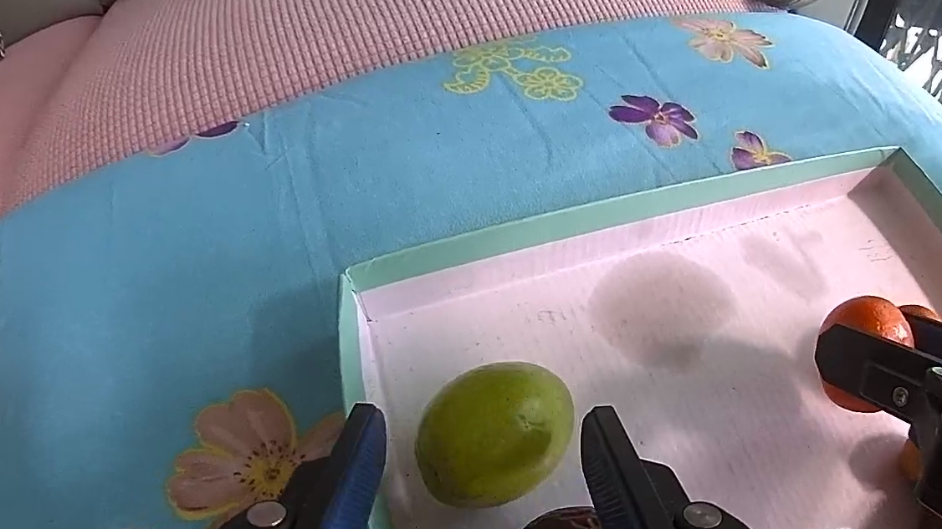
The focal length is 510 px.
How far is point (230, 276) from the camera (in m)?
0.205
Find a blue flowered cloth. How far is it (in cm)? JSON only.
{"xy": [135, 278], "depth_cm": 20.4}
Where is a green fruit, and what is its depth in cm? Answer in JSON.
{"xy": [495, 434], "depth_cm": 12.4}
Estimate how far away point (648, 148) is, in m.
0.244
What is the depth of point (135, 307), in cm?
19.5
